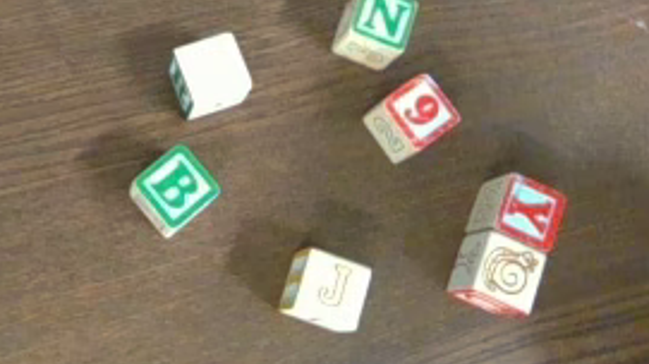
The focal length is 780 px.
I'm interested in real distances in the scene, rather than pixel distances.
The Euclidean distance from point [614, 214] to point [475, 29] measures 12.4cm.
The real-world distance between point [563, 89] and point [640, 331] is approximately 13.4cm.
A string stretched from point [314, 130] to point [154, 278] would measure 11.5cm.
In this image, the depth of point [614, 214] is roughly 45.4cm.
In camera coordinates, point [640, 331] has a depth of 44.3cm.
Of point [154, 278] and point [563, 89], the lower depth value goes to point [154, 278].
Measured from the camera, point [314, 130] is 41.5cm away.
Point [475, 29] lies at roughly 45.5cm from the camera.
